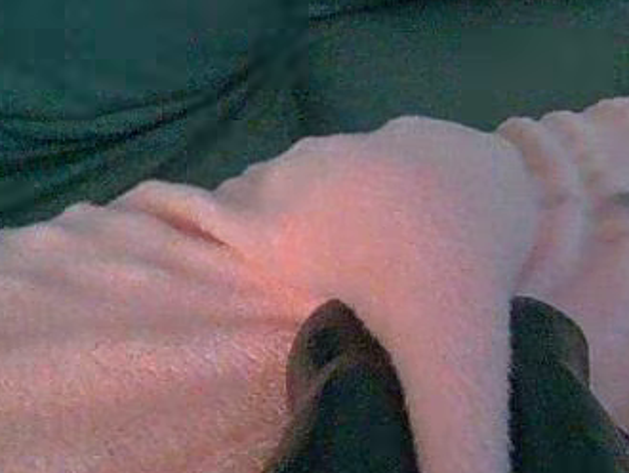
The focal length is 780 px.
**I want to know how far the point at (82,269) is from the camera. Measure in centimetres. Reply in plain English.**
Estimated at 13.0cm.

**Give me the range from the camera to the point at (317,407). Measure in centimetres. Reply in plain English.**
That's 6.9cm.

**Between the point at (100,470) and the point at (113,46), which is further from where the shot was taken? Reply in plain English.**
My answer is the point at (113,46).

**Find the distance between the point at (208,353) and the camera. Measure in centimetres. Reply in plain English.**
It's 11.1cm away.

